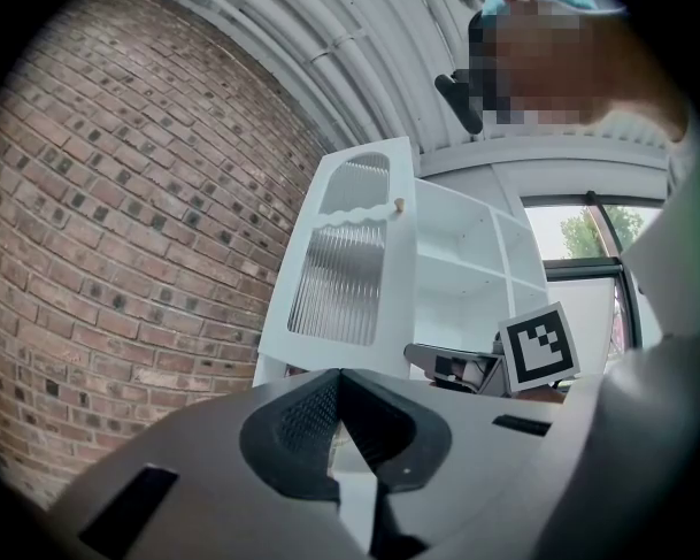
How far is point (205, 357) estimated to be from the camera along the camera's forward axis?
405mm

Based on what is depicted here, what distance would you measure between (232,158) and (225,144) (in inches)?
2.54

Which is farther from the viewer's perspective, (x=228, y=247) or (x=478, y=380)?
(x=228, y=247)

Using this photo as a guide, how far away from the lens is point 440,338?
626 millimetres

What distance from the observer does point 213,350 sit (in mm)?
430

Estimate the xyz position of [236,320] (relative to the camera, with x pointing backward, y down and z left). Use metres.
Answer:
(-0.508, 0.135, 0.379)

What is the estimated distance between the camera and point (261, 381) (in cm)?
32.2

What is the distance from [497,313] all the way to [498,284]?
9.9 cm

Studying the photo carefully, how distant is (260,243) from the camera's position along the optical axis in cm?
60.0

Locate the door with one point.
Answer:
(346,263)

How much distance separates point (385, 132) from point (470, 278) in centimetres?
141.9

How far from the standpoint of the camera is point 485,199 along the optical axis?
101.9 cm

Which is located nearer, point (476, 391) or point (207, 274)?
point (476, 391)

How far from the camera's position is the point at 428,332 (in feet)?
2.067

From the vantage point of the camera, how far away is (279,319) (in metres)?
0.351

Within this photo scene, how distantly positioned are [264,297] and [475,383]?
2.132 feet

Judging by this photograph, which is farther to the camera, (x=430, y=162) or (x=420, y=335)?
(x=430, y=162)

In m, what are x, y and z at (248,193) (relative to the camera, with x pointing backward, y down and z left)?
(-0.556, -0.326, 0.378)
